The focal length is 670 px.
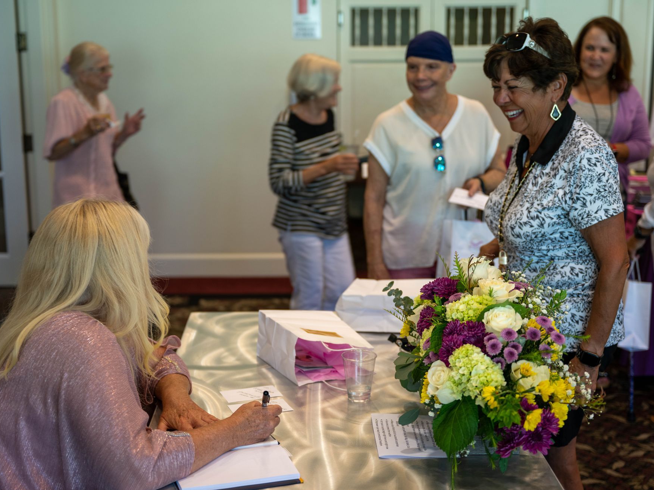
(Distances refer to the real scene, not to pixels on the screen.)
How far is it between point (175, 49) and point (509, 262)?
3.90 meters

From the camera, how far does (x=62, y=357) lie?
1.18 m

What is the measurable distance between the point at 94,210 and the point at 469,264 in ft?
2.63

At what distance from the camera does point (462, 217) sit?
2.70m

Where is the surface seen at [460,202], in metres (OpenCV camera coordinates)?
(0.51, -0.16, 2.54)

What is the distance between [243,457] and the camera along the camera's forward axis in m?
1.29

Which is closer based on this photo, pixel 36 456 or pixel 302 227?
pixel 36 456

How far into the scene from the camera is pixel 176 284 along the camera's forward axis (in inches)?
205

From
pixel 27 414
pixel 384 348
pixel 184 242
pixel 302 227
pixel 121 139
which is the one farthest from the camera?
pixel 184 242

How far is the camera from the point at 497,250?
2076mm

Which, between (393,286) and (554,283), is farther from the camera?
(393,286)

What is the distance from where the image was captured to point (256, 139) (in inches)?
206

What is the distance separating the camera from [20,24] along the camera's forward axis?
4.88 meters

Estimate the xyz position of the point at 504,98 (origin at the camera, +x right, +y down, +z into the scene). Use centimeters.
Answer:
(46, -38, 174)

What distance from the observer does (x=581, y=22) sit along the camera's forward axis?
4.97 metres

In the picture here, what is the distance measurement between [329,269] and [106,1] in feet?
10.2

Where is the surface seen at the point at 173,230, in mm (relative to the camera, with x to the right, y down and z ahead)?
(-1233, -114, 5360)

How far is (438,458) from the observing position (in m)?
1.31

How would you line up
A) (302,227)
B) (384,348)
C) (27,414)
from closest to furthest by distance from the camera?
(27,414)
(384,348)
(302,227)

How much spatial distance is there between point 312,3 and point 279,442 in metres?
4.26

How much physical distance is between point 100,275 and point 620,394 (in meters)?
2.85

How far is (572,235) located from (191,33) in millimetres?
4071

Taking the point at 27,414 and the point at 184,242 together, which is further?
the point at 184,242
